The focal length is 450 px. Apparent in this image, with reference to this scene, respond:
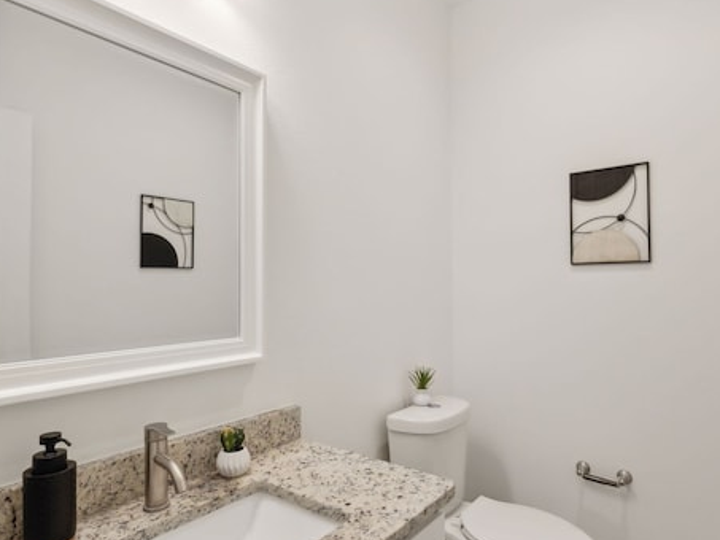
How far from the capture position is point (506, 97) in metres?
1.93

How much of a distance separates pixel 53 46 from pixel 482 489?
2.09 m

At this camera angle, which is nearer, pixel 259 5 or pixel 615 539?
pixel 259 5

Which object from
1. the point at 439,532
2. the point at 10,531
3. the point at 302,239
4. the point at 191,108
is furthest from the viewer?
the point at 302,239

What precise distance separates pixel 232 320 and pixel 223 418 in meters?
0.25

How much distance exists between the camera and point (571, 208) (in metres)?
1.73

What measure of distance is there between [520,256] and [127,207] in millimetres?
1465

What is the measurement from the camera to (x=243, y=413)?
1175mm

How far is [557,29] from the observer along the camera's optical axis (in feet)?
5.93

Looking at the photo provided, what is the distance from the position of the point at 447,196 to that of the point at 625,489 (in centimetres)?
140

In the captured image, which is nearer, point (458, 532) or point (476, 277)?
point (458, 532)

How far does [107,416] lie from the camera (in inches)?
36.8

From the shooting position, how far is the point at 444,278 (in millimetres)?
2021

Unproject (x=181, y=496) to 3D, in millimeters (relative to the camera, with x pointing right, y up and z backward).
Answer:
(-376, -485, -963)

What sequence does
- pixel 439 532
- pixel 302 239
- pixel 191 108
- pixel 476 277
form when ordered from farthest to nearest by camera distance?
pixel 476 277
pixel 302 239
pixel 191 108
pixel 439 532

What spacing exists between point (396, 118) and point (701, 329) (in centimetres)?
134

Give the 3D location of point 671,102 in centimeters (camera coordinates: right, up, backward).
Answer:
(111, 60, -153)

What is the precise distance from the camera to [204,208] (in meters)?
1.14

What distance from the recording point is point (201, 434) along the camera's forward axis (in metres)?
1.06

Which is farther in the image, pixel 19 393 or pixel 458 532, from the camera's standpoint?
pixel 458 532

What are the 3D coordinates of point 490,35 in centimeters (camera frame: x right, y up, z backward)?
(59, 104, -200)

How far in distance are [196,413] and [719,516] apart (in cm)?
169

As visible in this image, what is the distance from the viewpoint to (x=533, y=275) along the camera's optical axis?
71.8 inches
